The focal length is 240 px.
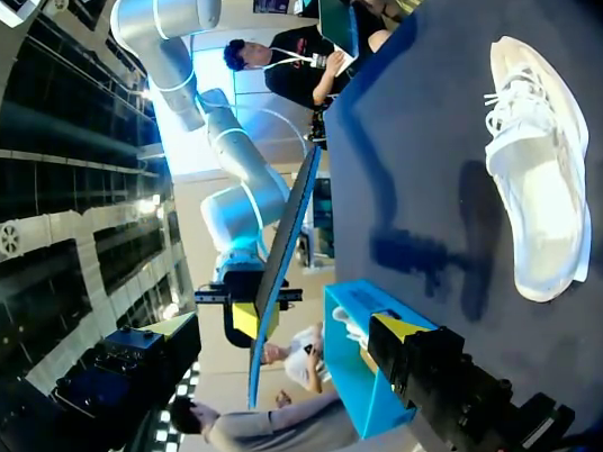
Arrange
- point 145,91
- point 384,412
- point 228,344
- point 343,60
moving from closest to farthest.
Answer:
point 384,412
point 343,60
point 228,344
point 145,91

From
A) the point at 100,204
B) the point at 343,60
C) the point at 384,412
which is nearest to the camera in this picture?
the point at 384,412

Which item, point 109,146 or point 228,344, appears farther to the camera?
point 109,146

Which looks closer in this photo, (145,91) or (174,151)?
(174,151)

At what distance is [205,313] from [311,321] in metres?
1.234

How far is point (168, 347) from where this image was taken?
6.9 cm

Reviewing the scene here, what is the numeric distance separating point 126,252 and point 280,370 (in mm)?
4391

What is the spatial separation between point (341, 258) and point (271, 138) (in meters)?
1.537

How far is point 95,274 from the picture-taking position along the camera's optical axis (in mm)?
3244

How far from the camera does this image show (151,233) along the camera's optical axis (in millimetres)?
5269

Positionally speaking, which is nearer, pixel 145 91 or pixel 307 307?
pixel 307 307

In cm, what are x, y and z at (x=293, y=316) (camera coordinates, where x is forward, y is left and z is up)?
(258.3, 8.7, -103.4)

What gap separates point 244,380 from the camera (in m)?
2.015

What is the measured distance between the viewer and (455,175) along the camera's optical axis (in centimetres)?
33.9

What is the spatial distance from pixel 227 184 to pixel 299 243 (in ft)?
3.043

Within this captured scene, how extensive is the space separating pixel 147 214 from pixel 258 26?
5105 mm

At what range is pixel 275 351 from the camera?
1657 millimetres

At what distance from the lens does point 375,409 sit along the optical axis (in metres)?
0.368

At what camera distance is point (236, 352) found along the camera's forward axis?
223.7cm

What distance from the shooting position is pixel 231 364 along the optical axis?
213.0 centimetres

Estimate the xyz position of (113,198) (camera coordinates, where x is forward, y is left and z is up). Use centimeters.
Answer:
(381.3, 392.1, 59.4)

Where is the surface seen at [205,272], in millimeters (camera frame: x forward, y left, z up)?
(2396, 1037, -508)

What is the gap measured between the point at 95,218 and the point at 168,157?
3.276m
